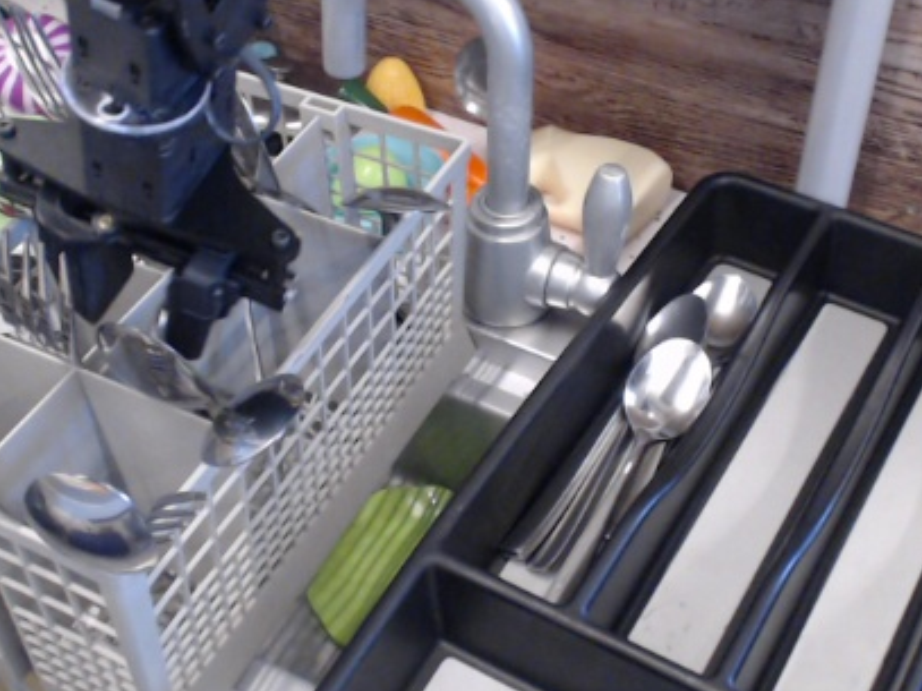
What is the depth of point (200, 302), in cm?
42.9
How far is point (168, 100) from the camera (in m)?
0.373
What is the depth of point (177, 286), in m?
0.427
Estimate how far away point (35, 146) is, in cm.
41.9
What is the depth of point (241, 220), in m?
0.418
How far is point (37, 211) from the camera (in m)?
0.425
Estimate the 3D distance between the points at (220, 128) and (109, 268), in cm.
7.9
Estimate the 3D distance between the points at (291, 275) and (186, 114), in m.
0.071
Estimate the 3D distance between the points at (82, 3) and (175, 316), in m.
0.118
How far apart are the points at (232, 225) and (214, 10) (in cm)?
7.8
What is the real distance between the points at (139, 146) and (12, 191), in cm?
7.5
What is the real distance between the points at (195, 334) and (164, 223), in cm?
4.7
